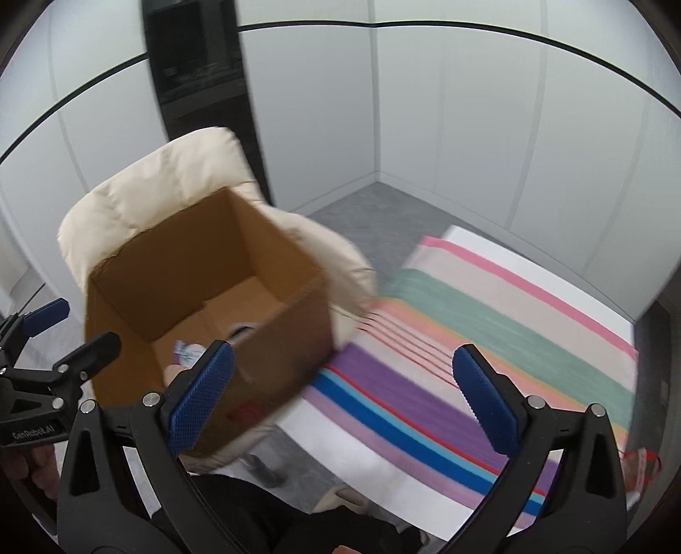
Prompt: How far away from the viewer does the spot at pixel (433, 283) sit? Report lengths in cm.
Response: 45.7 cm

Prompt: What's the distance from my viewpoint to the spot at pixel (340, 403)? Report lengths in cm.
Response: 32.8 cm

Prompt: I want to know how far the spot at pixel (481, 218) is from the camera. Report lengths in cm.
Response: 121.0 cm

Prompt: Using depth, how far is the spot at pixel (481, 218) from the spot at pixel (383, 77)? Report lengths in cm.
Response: 93.7 cm

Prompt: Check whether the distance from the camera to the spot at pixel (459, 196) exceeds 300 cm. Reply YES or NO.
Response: NO

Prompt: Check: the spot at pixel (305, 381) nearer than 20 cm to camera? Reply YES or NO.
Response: NO

